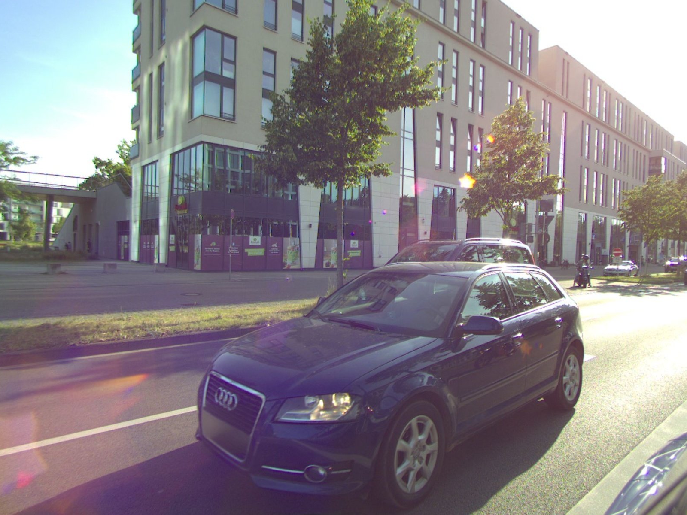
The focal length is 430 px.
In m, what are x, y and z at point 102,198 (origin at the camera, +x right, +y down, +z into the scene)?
(-22.06, -5.23, 37.59)

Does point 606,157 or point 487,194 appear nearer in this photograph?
point 487,194

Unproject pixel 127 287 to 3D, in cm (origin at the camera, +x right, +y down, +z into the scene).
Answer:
(-794, 107, 1516)

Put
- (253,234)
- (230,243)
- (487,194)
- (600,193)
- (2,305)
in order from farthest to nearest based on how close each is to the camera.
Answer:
(600,193), (253,234), (230,243), (487,194), (2,305)

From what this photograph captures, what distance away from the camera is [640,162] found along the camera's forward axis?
7480 cm

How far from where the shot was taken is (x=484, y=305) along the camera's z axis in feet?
13.6

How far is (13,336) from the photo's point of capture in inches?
238

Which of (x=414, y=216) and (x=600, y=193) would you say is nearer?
(x=414, y=216)

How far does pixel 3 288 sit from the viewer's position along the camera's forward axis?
44.0ft

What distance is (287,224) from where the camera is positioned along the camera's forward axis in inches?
1029

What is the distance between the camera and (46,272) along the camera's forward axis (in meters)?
18.4

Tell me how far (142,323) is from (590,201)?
2540 inches

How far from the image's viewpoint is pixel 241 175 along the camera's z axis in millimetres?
23980

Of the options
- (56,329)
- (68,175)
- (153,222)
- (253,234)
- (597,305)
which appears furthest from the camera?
(68,175)

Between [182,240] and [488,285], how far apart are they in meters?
22.8

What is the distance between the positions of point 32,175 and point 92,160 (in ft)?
72.0

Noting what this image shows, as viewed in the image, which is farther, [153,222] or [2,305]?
[153,222]

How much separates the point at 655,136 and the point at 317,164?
91.9 meters

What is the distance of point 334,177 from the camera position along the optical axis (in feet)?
37.2

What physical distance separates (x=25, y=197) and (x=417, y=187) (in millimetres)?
31095

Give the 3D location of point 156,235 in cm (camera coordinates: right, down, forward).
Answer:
(-1238, -138, 2743)

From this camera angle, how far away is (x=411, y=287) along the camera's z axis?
15.3ft

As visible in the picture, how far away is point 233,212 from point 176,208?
6.53 meters
